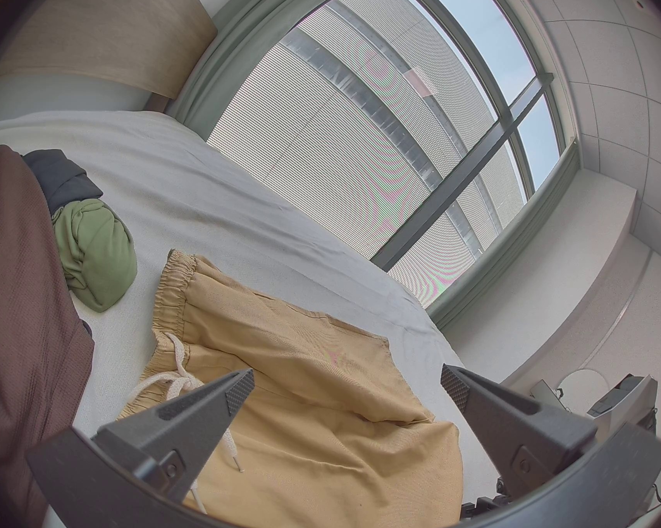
The point at (282, 276) appears at a camera distance of 16 inches.
The segment joining the point at (287, 306) and the point at (274, 361) has a length of 6 inches.
Of the two, the point at (274, 361) and the point at (234, 142), the farther is the point at (234, 142).
Of the point at (333, 414) and the point at (273, 374), the one sitting further away is the point at (333, 414).
The point at (249, 238) sits 17 inches from the camera.
The point at (287, 306) is at a depth of 13 inches.
